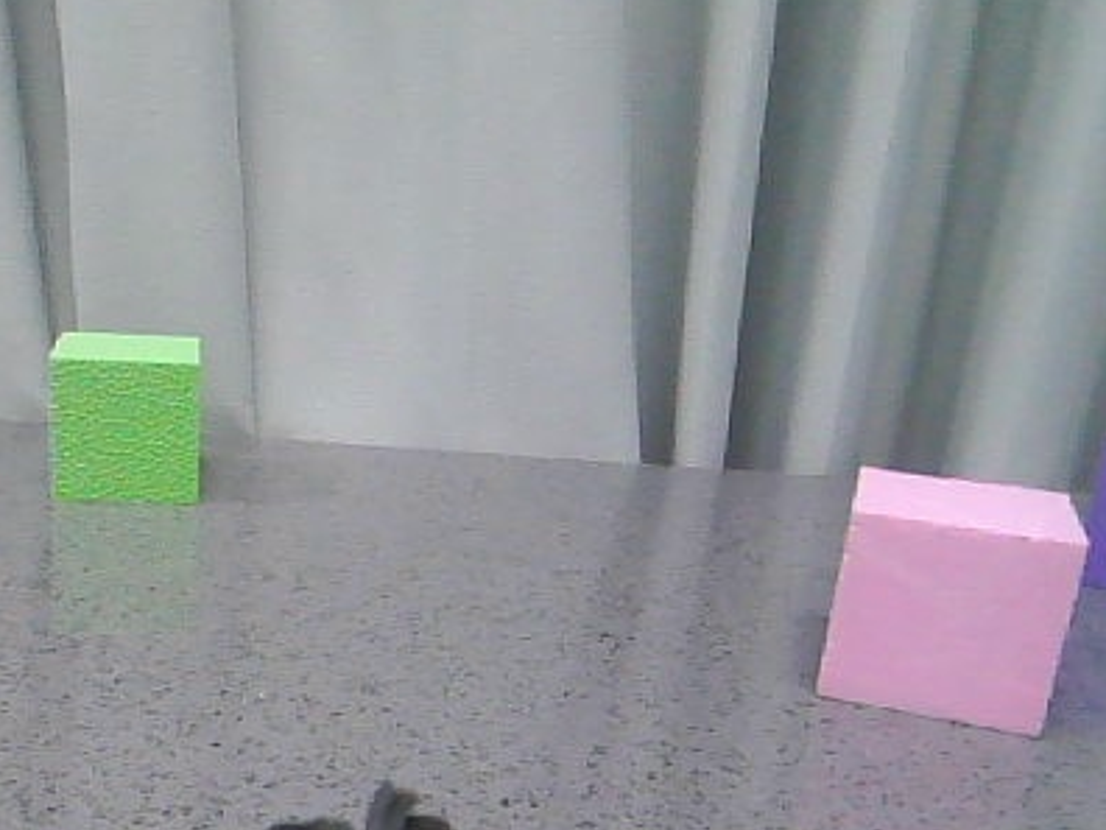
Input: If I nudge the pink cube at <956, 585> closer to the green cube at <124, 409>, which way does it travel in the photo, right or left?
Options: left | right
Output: left
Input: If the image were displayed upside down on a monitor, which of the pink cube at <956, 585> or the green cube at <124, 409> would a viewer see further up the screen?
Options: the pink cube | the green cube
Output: the pink cube
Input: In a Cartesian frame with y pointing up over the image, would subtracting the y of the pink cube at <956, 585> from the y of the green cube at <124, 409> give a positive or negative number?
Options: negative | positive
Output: positive
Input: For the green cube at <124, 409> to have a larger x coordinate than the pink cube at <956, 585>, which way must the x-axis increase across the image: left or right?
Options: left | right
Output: left
